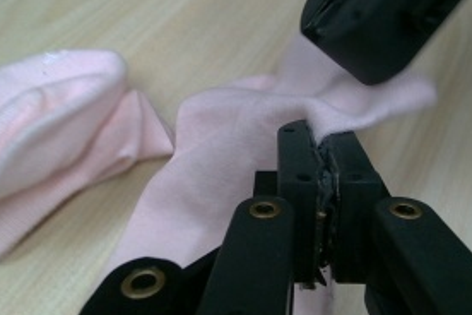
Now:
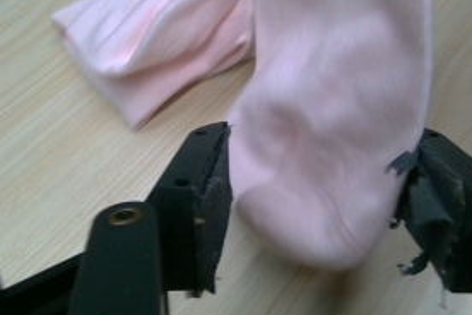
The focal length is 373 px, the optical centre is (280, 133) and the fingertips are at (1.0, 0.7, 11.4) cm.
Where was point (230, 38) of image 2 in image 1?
[111, 148]
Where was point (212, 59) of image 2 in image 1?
[92, 171]
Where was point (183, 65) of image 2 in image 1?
[55, 184]
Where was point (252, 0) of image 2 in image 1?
[139, 101]
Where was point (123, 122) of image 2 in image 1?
out of view
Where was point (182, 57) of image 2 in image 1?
[51, 177]
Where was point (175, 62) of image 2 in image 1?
[42, 183]
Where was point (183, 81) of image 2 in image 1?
[57, 199]
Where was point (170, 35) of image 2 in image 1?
[29, 161]
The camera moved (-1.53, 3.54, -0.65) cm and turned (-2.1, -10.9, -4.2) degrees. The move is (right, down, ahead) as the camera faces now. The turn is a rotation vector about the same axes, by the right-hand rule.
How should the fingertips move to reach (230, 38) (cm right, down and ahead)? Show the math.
Same point in image 1: (111, 148)
Lens distortion: small
With the camera's turn undone = (111, 148) rotated by (2.1, 10.9, 4.2) degrees = (191, 125)
Disparity in y = 125 - 38 = 87 px
Pixels from centre = 125 - 133 = -8 px
Depth = (focal length * move down - pixels from centre * move ahead) / disparity = (373 * 3.54 - (-8) * (-0.65)) / 87 = (1320.42 - 5.2) / 87 = 1315.22 / 87 = 15.1 cm
Right of the camera = (x - centre x) * depth / focal length = (230 - 280) * 15.1 / 373 = -2.0 cm
Down from the camera = (y - centre y) * depth / focal length = (38 - 133) * 15.1 / 373 = -3.8 cm
From the fingertips = (right, down, depth) - fingertips = (-2.0, -3.8, 15.1) - (1.0, 0.7, 11.4) = (-3.0, -4.5, 3.7) cm
Between the fingers? no
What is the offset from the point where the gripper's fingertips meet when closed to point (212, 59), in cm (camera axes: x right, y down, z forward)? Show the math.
Same point in image 1: (92, 171)
Lens distortion: small
With the camera's turn undone = (92, 171) rotated by (2.1, 10.9, 4.2) degrees = (173, 145)
Disparity in y = 145 - 59 = 86 px
Pixels from centre = 145 - 133 = 12 px
Depth = (focal length * move down - pixels from centre * move ahead) / disparity = (373 * 3.54 - 12 * (-0.65)) / 86 = (1320.42 - (-7.8)) / 86 = 1328.22 / 86 = 15.4 cm
Right of the camera = (x - centre x) * depth / focal length = (212 - 280) * 15.4 / 373 = -2.8 cm
Down from the camera = (y - centre y) * depth / focal length = (59 - 133) * 15.4 / 373 = -3.1 cm
From the fingertips = (right, down, depth) - fingertips = (-2.8, -3.1, 15.4) - (1.0, 0.7, 11.4) = (-3.8, -3.8, 4.0) cm
Between the fingers? no
